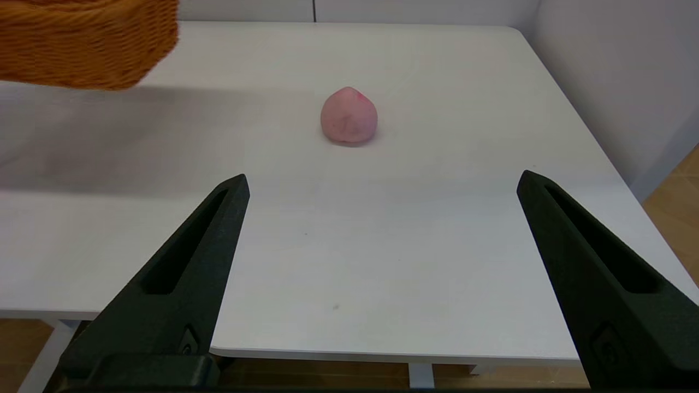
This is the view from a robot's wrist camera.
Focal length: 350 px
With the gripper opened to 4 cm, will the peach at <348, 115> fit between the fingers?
no
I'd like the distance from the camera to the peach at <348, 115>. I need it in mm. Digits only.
371
